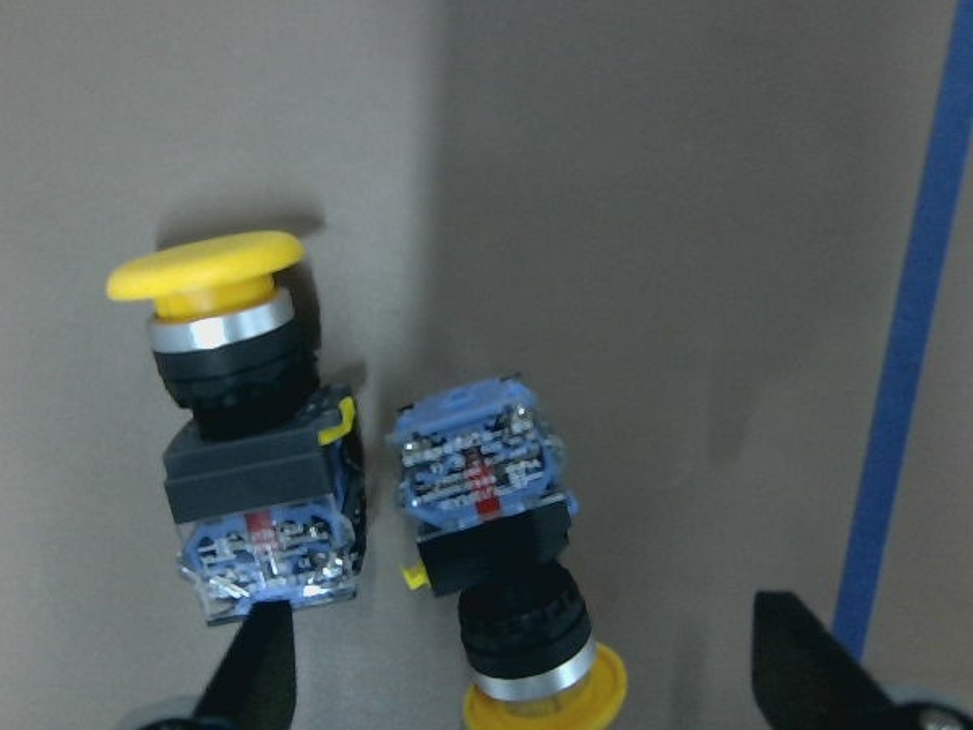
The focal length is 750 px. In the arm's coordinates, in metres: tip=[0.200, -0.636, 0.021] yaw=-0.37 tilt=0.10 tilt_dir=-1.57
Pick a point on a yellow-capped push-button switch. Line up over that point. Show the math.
Yellow-capped push-button switch: pixel (214, 276)
Spot straight below the gripper: (516, 612)
Gap right in the image: about -0.060 m
Gap up in the image: about 0.072 m
Image right, in the arm's axes = (cos(yaw), sin(yaw)) = (cos(-0.37), sin(-0.37)) = (0.932, -0.362)
Image up, in the arm's axes = (-sin(yaw), cos(yaw)) = (0.362, 0.932)
Move = gap right * image right + gap up * image up = -0.060 * (0.932, -0.362) + 0.072 * (0.362, 0.932) = (-0.030, 0.089) m
New position = tip + move = (0.200, -0.636) + (-0.030, 0.089) = (0.170, -0.547) m
Distance to move = sqrt((-0.030)^2 + 0.089^2) = 0.094 m
Already lined up (within 0.02 m)? 0.094 >= 0.02, so no
